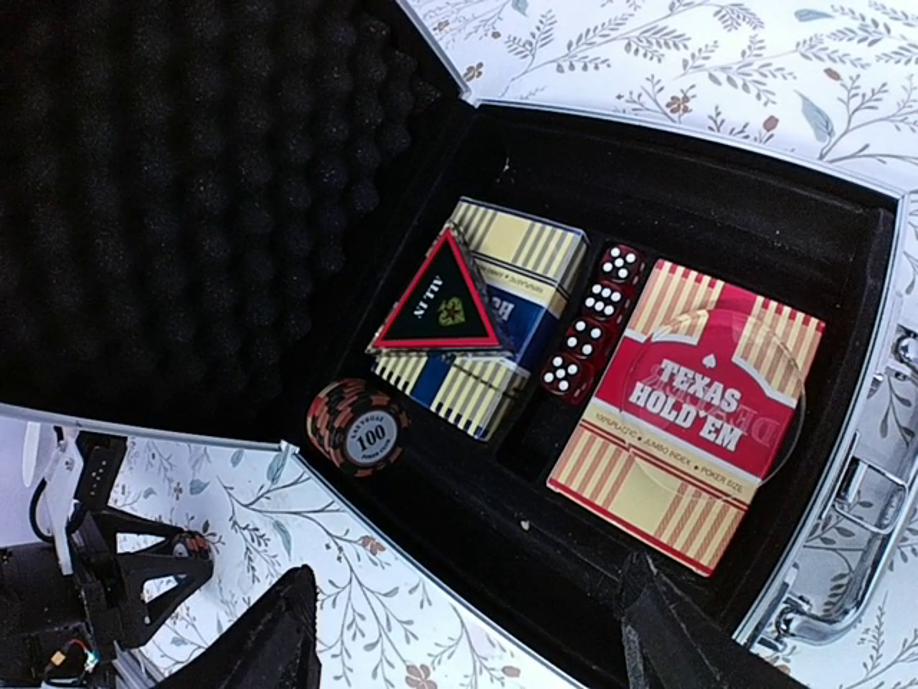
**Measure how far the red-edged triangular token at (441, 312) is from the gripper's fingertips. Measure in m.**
Something like 0.120 metres.

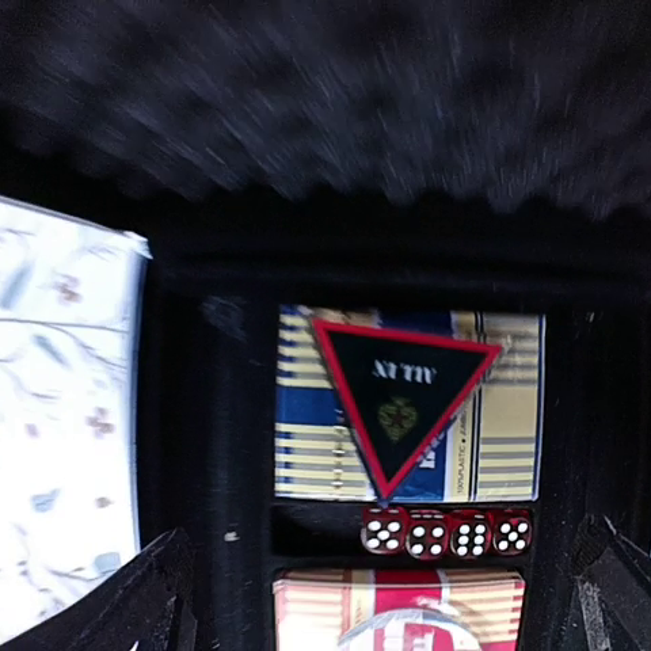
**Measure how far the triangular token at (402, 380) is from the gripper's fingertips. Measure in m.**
Something like 0.060 metres.

